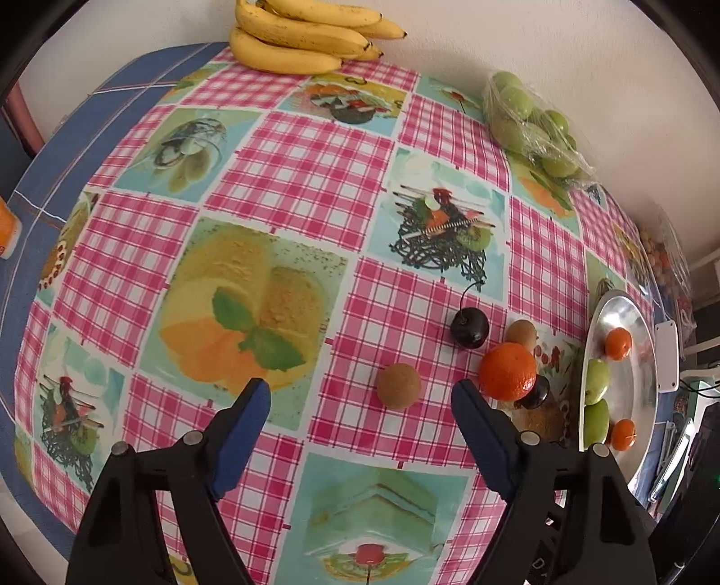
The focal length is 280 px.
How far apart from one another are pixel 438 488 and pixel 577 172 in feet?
1.24

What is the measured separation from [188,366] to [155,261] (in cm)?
8.2

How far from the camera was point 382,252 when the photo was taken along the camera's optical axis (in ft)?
0.62

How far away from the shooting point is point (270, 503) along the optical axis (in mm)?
133

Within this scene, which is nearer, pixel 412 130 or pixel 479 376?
pixel 479 376

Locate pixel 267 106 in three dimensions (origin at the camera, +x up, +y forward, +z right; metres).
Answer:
(0.200, 0.208, -0.090)

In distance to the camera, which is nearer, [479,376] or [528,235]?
[479,376]

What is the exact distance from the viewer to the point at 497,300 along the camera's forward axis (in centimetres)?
19.8

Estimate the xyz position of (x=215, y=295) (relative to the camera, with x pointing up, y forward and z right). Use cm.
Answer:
(0.9, 16.1, -9.2)

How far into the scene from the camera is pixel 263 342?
160 mm

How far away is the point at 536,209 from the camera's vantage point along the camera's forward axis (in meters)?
0.24

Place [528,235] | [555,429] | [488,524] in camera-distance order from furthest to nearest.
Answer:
1. [528,235]
2. [555,429]
3. [488,524]

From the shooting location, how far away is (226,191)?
0.589 feet

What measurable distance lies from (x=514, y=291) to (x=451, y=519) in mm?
186

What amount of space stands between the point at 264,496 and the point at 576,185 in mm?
458

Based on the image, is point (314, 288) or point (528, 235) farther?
point (528, 235)

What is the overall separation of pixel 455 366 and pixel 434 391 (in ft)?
0.08

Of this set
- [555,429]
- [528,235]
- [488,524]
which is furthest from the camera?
[528,235]

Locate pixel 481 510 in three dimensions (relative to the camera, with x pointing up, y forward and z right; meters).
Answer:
(-0.152, 0.153, 0.093)

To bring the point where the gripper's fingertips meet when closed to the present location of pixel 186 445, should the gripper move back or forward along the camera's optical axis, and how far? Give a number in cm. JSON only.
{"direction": "back", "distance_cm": 7.0}

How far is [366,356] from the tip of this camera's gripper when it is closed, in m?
0.04

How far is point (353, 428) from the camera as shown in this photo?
0.16 m

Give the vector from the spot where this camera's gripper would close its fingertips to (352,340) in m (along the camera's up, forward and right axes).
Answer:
(0.016, 0.040, -0.004)

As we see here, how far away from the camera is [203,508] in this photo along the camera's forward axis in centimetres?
4.2

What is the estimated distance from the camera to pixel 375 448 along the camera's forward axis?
0.15 m

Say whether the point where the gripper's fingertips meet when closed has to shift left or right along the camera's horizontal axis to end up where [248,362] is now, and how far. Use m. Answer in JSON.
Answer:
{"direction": "left", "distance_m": 0.066}

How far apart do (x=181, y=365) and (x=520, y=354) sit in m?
0.22
